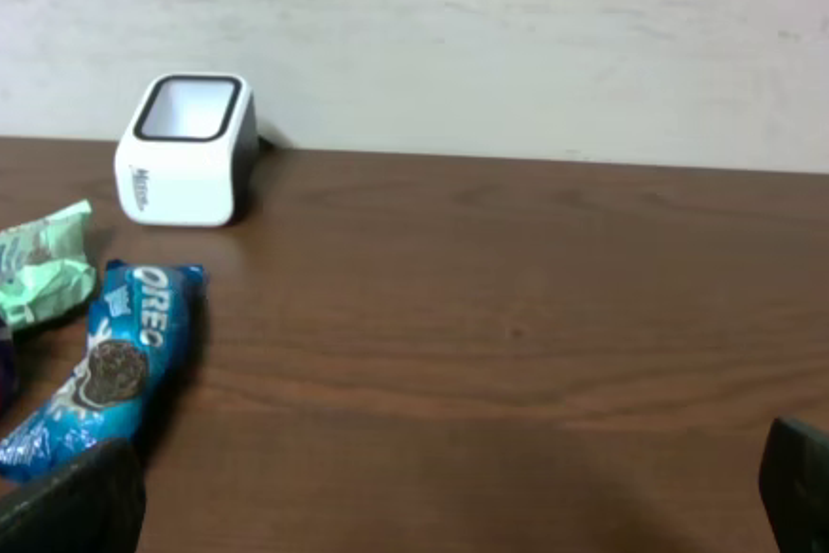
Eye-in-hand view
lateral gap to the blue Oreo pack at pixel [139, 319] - 15 cm left
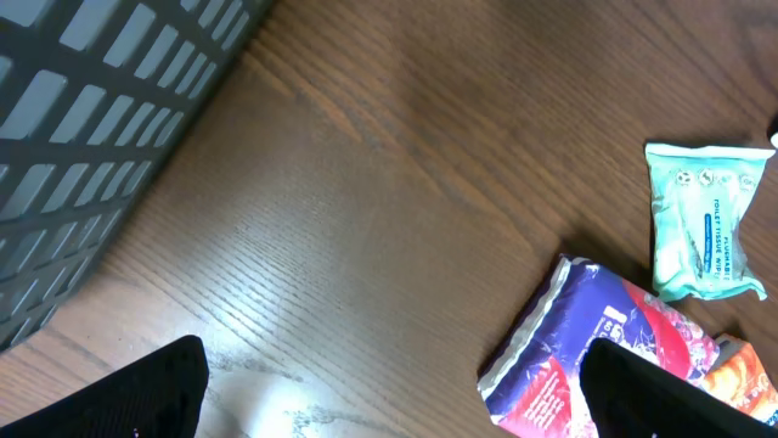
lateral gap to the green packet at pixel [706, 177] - 24 cm right
